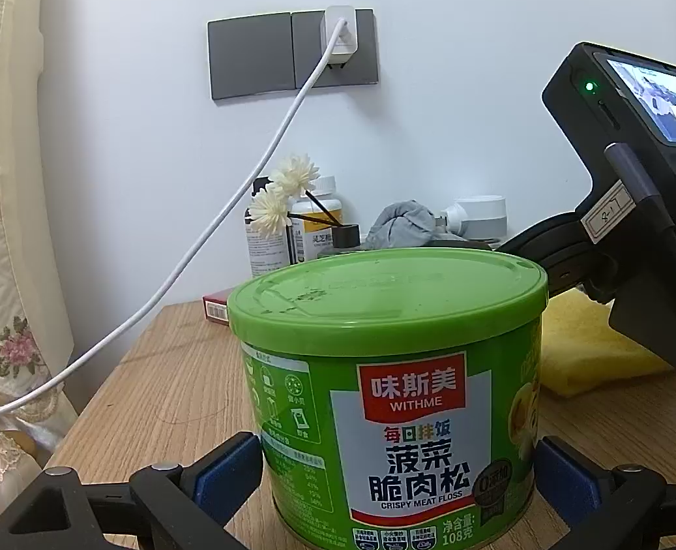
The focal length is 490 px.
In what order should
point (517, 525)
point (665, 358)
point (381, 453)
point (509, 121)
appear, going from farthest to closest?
point (509, 121)
point (665, 358)
point (517, 525)
point (381, 453)

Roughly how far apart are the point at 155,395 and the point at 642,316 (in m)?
0.269

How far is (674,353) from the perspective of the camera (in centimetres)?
17.3

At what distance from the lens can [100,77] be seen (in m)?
0.444

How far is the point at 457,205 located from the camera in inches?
19.04

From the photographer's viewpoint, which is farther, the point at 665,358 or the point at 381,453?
the point at 665,358

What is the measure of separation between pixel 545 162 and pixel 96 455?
529 millimetres

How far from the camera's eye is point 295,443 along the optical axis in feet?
0.389

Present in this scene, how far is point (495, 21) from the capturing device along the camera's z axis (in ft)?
1.590

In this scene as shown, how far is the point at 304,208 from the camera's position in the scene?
1.509 ft

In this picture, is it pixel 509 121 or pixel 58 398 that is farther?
pixel 509 121

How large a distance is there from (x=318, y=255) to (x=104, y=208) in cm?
23.8

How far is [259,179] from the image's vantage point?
473mm

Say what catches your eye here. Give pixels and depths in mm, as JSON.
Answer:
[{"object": "wooden counter", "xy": [173, 381], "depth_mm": 296}]

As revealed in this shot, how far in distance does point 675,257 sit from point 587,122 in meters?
0.064

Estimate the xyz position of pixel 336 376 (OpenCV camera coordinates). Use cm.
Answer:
(0.0, 2.2, 10.7)

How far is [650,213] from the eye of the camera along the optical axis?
14.0cm

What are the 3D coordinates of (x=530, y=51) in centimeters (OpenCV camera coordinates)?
(21.3, -26.5, 49.6)
